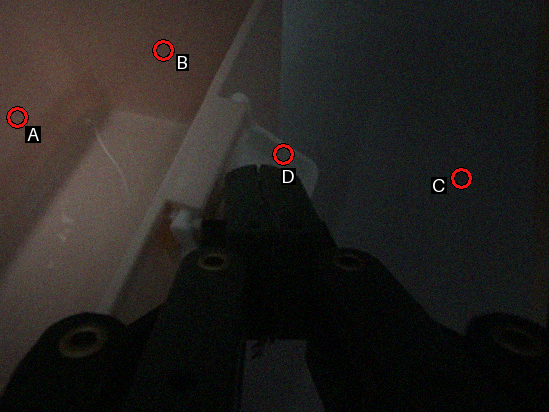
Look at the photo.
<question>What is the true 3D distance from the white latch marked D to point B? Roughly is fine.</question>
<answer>~15 cm</answer>
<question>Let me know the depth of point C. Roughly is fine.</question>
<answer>~24 cm</answer>
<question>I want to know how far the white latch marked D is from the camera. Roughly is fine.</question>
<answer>~11 cm</answer>
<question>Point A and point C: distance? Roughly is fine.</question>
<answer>~26 cm</answer>
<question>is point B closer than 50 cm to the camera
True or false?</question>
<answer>true</answer>
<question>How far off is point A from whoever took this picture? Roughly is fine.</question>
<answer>~22 cm</answer>
